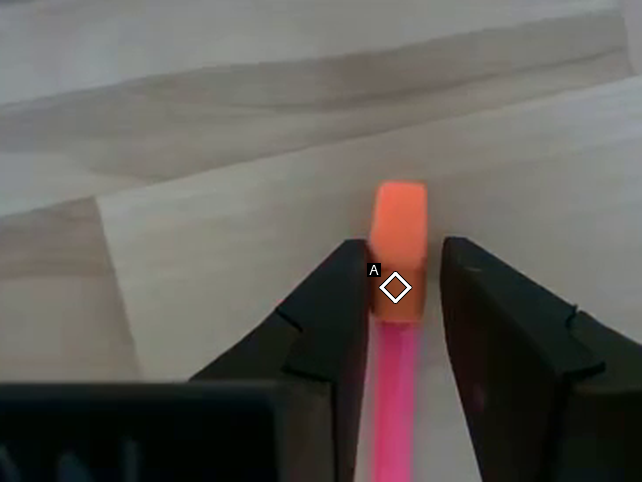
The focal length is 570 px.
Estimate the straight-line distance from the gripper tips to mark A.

~0.8 cm

